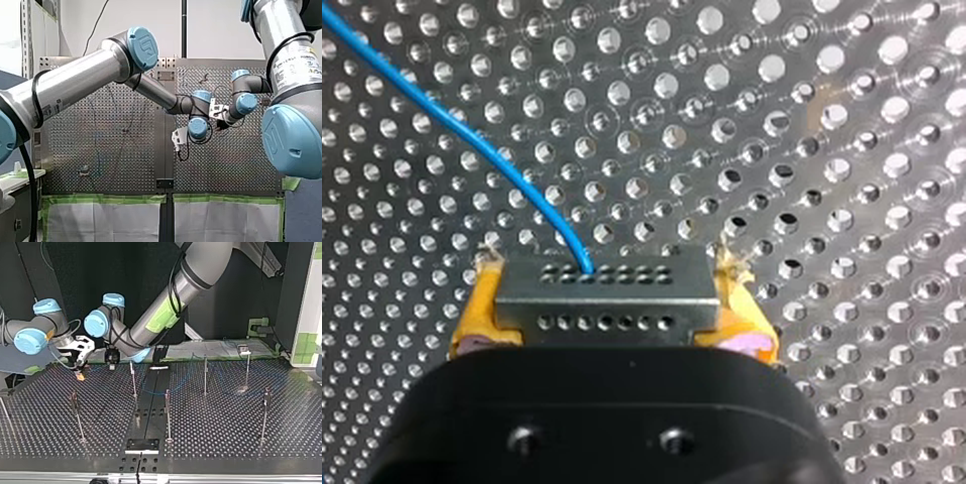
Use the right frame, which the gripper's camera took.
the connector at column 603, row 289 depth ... 4.7 in
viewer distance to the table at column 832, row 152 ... 9.0 in
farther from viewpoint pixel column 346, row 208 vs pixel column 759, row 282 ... pixel column 346, row 208
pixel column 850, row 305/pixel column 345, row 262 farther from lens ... pixel column 345, row 262
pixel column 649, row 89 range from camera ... 9.4 in
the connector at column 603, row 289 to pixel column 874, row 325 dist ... 6.7 in
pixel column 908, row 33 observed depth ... 8.1 in
